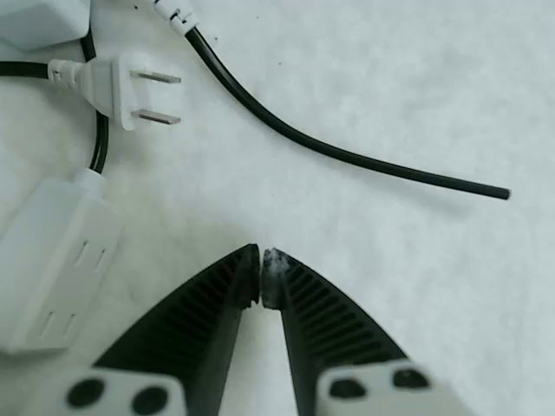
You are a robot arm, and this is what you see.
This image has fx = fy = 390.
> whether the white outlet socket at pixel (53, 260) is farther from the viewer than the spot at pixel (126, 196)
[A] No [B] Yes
A
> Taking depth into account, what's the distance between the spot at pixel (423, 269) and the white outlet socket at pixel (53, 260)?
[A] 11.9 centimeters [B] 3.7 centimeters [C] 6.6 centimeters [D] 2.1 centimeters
A
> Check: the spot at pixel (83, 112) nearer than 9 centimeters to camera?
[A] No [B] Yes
A
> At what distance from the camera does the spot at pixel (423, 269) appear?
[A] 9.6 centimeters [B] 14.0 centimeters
B
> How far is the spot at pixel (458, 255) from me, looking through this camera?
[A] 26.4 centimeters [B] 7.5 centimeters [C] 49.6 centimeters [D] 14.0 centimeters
D
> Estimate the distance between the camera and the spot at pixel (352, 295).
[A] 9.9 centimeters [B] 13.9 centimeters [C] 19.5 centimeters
B
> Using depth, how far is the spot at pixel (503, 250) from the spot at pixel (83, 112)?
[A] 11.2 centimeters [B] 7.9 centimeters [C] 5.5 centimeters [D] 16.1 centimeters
D
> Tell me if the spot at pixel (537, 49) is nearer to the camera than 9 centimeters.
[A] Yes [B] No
B
